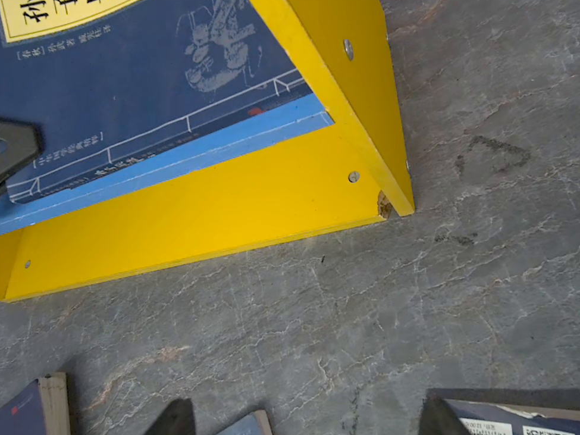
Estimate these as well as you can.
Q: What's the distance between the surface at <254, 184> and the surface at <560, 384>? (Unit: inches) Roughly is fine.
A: around 10 inches
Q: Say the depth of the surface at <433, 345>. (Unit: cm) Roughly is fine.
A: around 27 centimeters
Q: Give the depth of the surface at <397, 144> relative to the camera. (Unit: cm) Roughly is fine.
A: around 29 centimeters
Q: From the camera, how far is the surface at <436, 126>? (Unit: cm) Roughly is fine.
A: around 32 centimeters
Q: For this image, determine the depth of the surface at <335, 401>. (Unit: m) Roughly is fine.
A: around 0.29 meters
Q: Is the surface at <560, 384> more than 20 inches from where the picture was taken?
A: nope
